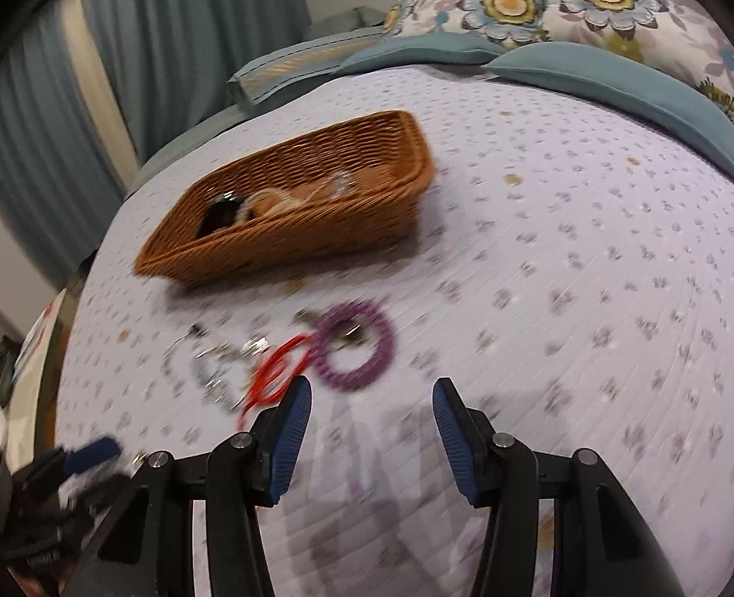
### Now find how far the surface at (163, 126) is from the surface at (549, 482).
About 244.6 cm.

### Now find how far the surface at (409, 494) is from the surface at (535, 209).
About 22.7 cm.

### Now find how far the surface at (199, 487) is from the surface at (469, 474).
About 7.5 cm.

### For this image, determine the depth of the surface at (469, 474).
About 6.6 cm.

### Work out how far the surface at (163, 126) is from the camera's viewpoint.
About 148.0 cm.

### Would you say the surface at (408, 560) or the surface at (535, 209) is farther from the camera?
The surface at (535, 209).

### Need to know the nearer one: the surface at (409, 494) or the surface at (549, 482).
The surface at (549, 482).

